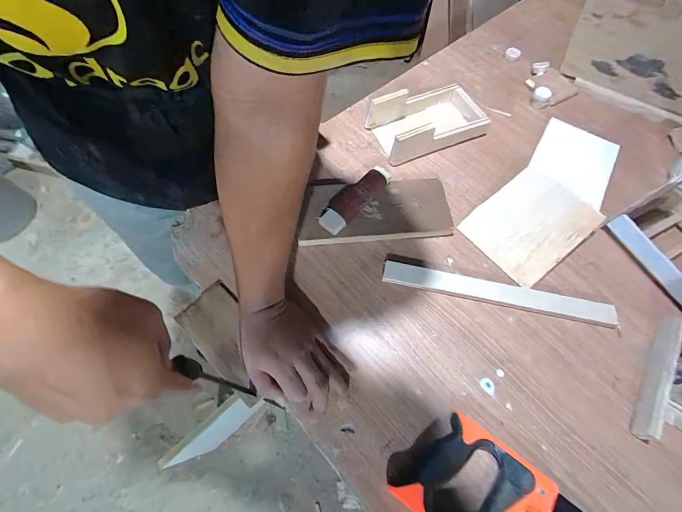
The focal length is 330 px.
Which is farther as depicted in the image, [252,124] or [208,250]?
[208,250]

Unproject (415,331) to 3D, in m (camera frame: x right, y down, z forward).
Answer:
(0.100, 0.100, 0.438)

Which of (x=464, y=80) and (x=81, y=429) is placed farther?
(x=81, y=429)

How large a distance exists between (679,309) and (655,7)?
65.3 cm

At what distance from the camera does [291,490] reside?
3.193 ft

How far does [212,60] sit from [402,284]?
0.340m

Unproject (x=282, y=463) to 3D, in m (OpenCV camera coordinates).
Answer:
(-0.178, 0.630, 1.000)

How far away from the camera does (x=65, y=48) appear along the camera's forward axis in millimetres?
195

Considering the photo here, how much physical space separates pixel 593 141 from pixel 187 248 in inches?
28.49

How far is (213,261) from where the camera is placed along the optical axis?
475 millimetres

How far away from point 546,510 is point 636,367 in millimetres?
221

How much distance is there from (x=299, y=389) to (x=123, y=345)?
22.0cm

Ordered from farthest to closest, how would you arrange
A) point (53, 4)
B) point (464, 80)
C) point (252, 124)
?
1. point (464, 80)
2. point (252, 124)
3. point (53, 4)

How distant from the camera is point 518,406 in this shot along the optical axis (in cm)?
40.4

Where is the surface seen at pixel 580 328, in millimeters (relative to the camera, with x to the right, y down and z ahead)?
(329, 100, 450)

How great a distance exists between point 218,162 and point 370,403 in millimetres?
319

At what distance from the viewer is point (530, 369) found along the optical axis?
0.424 meters

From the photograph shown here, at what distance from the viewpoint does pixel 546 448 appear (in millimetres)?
386

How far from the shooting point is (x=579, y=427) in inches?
15.67

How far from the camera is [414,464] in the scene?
0.371 metres

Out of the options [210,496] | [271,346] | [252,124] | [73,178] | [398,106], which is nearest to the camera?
[252,124]

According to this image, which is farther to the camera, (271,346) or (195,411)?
(195,411)

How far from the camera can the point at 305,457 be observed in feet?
3.300
